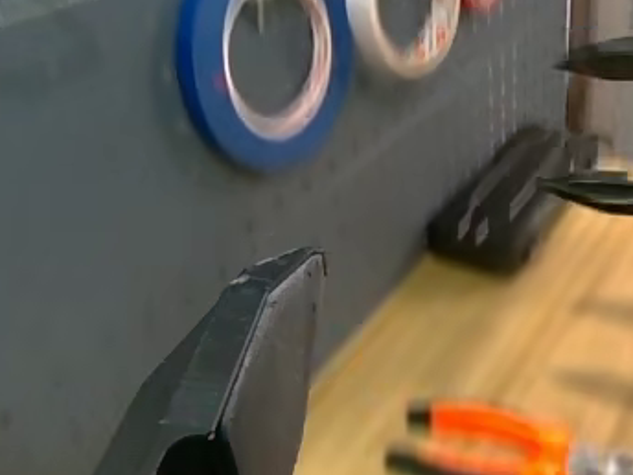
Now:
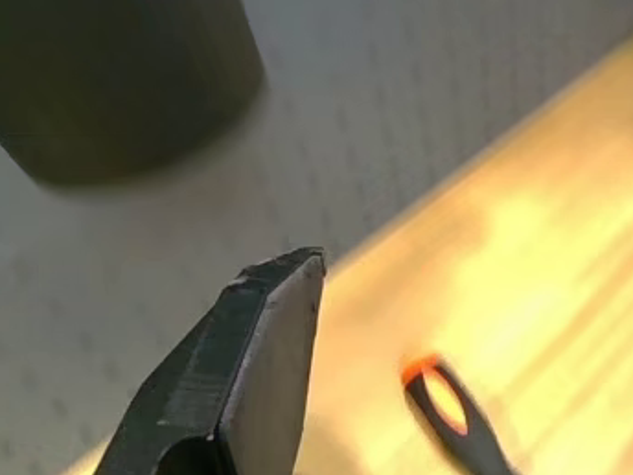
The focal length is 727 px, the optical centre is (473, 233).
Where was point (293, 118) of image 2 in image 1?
[34, 466]
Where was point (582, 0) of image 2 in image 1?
[338, 268]
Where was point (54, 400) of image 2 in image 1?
out of view
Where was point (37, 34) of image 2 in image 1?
out of view
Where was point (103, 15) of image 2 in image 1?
out of view
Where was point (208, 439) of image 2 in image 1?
on the gripper
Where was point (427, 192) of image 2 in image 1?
out of view
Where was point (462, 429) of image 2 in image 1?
out of view
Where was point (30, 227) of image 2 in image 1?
out of view
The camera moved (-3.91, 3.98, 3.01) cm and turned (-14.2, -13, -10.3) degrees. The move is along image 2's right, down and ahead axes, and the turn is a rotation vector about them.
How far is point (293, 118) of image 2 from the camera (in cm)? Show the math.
In image 1: (34, 466)
Lens distortion: small
Corrected for the turn = (34, 466) rotated by (14.2, 13, 10.3) degrees = (231, 208)
Parallax in y = 208 - 118 = 90 px
Pixels from centre = 208 - 233 = -25 px
Depth = (focal length * move down - pixels from centre * move ahead) / parallax = (727 * 3.98 - (-25) * 3.01) / 90 = (2893.46 - (-75.25)) / 90 = 2968.71 / 90 = 33.0 cm
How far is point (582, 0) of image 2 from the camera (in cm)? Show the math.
In image 1: (338, 268)
Lens distortion: small
Corrected for the turn = (338, 268) rotated by (14.2, 13, 10.3) degrees = (516, 77)
Parallax in y = 77 - 0 = 77 px
Pixels from centre = 77 - 233 = -156 px
Depth = (focal length * move down - pixels from centre * move ahead) / parallax = (727 * 3.98 - (-156) * 3.01) / 77 = (2893.46 - (-469.56)) / 77 = 3363.02 / 77 = 43.7 cm
